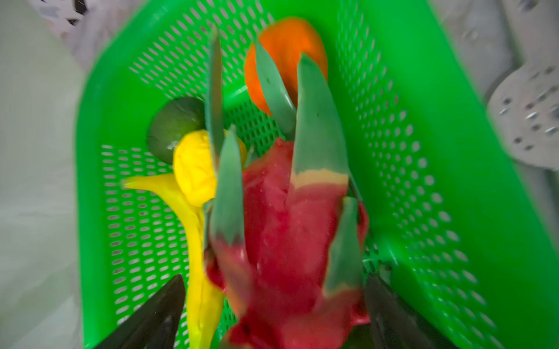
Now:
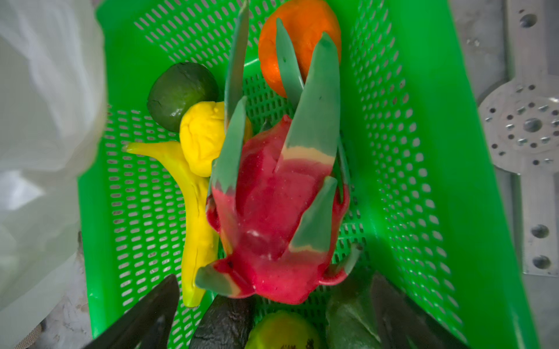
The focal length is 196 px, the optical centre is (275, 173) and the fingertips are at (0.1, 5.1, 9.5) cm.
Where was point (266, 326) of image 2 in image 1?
out of view
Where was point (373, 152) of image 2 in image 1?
[376, 162]
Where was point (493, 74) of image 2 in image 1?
[499, 62]
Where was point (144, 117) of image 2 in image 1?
[144, 153]
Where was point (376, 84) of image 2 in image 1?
[366, 90]
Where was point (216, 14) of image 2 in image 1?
[203, 48]
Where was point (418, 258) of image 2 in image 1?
[445, 283]
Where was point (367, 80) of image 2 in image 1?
[357, 88]
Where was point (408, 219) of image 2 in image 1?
[424, 236]
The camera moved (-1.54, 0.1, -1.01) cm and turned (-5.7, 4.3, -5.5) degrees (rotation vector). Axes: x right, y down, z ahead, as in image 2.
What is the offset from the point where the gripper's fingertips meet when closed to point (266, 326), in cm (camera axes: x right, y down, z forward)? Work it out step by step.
Match in image 1: out of view, so can't triangulate
Estimated depth ≈ 15.5 cm
Right of the camera ≈ -0.7 cm
Down from the camera ≈ 11.3 cm
From the fingertips = (right, down, depth) - fingertips = (-0.7, 11.3, 15.5) - (0.1, 5.1, 9.5) = (-0.8, 6.2, 6.0) cm
Is that point where the fingertips would close? no
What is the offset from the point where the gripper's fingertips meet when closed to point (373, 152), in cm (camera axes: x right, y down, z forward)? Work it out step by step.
Match in image 1: (376, 162)
Lens distortion: small
With the camera's turn undone = (376, 162) rotated by (5.7, -4.3, 5.5) degrees = (360, 152)
Disparity in x = 360 - 373 = -13 px
Pixels from centre = 360 - 275 = 85 px
Depth = (focal length · move right - pixels from centre · move ahead) / disparity = (196 · (-1.54) - 85 · (-1.01)) / (-13) = (-301.84 - (-85.85)) / (-13) = -215.99 / (-13) = 16.6 cm
Right of the camera = (x - centre x) · depth / focal length = (373 - 275) · 16.6 / 196 = 8.3 cm
Down from the camera = (y - centre y) · depth / focal length = (152 - 173) · 16.6 / 196 = -1.8 cm
From the fingertips = (right, down, depth) - fingertips = (8.3, -1.8, 16.6) - (0.1, 5.1, 9.5) = (8.2, -6.9, 7.1) cm
Is that point where the fingertips would close? no
